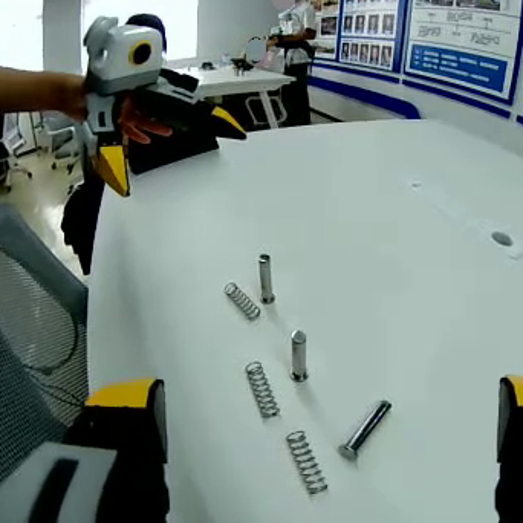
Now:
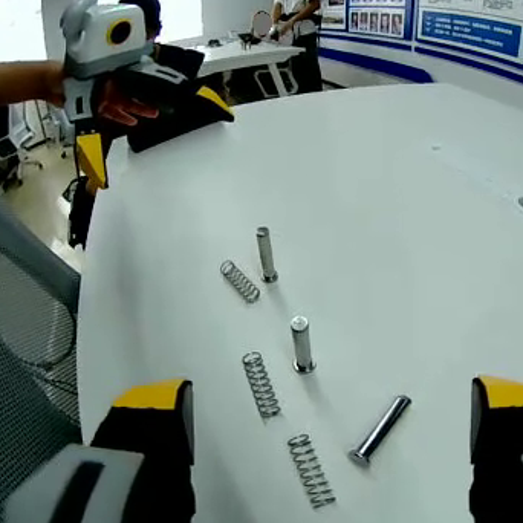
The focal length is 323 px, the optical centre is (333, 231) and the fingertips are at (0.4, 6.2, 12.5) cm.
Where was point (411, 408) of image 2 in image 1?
[392, 411]
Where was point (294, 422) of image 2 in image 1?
[291, 422]
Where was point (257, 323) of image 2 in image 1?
[258, 337]
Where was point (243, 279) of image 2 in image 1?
[245, 299]
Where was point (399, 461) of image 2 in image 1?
[383, 455]
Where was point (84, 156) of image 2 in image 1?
[108, 166]
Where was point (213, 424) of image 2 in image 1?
[218, 424]
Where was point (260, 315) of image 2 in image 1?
[260, 331]
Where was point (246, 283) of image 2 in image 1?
[248, 303]
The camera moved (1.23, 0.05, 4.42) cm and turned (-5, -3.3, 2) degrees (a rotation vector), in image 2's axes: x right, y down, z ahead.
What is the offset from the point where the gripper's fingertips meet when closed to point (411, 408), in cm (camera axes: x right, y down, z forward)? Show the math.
Match in image 1: (392, 411)
Lens distortion: too large to triangulate
Depth ≈ 20.6 cm
Right of the camera ≈ 5.8 cm
Down from the camera ≈ 13.0 cm
From the fingertips = (right, down, depth) − fingertips = (5.8, 13.0, 20.6) − (0.4, 6.2, 12.5) = (5.4, 6.8, 8.1) cm
Would the fingertips close on that exact spot? no
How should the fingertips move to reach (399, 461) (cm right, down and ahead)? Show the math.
Match in image 1: (383, 455)
Lens distortion: noticeable, but triangulation still works here
Corrected for the turn = (383, 455) rotated by (5, 3.3, -2) degrees = (406, 416)
Parallax in y = 416 − 461 = -45 px
Pixels from centre = 416 − 231 = 185 px
Depth = (focal length × move down − pixels from centre × move ahead) ÷ parallax = (323 × 0.05 − 185 × 4.42) ÷ (-45) = (16.15 − 817.7) ÷ (-45) = -801.55 ÷ (-45) = 17.8 cm
Right of the camera ≈ 4.6 cm
Down from the camera ≈ 15.9 cm
From the fingertips = (right, down, depth) − fingertips = (4.6, 15.9, 17.8) − (0.4, 6.2, 12.5) = (4.2, 9.7, 5.3) cm
Would the fingertips close on that exact spot? no
